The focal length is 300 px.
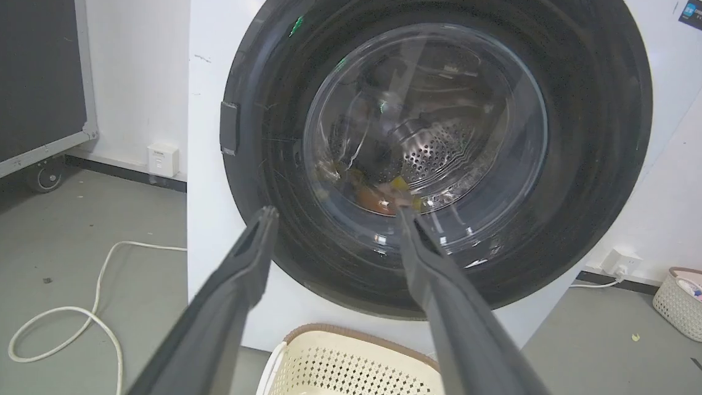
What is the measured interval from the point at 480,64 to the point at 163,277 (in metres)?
0.805

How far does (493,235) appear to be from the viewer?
0.423m

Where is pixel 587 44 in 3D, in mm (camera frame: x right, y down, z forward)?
(241, -157, 305)

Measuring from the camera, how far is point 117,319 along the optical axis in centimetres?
60.2

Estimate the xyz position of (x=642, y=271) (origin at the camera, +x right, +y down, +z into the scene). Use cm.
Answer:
(111.5, 28.2, 114.2)

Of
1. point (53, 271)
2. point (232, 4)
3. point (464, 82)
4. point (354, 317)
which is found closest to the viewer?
point (232, 4)

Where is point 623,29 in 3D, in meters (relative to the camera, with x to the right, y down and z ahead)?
(0.263, -0.162, 0.284)

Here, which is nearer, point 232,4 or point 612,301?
point 232,4

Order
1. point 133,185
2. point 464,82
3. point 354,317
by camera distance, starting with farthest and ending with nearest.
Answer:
point 133,185, point 354,317, point 464,82

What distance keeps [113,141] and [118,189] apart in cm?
16.9

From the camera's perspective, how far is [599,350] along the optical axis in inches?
33.37

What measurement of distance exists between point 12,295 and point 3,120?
0.435 m

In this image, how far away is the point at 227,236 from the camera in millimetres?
468

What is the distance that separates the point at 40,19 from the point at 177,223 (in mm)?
638

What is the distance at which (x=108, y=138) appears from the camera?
1.004 metres

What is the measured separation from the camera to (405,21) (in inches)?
12.96

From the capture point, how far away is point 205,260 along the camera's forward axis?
19.41 inches

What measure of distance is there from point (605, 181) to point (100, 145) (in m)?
1.375

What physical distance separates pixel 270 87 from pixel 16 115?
2.776 feet

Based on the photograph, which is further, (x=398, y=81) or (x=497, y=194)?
(x=497, y=194)

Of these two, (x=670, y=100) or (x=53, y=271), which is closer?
(x=670, y=100)

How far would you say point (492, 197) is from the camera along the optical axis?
453 millimetres

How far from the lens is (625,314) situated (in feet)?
3.348
